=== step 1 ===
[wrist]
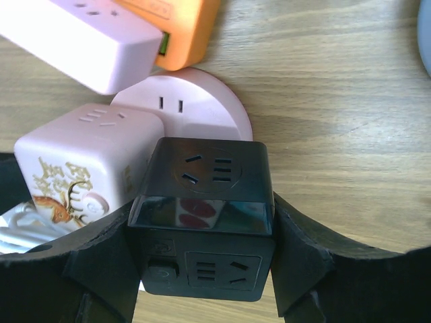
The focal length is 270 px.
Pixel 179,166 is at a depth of 12.4 centimetres.
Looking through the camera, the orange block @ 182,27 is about 13.3 centimetres away.
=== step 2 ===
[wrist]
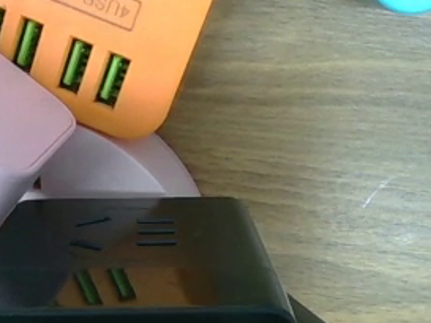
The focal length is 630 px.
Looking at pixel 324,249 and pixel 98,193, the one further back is pixel 324,249.
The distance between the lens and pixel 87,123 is 14.8 centimetres.
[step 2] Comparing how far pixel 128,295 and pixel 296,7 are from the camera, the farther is pixel 296,7.
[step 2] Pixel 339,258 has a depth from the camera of 18.8 centimetres.
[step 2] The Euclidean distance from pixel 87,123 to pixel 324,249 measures 8.2 centimetres.
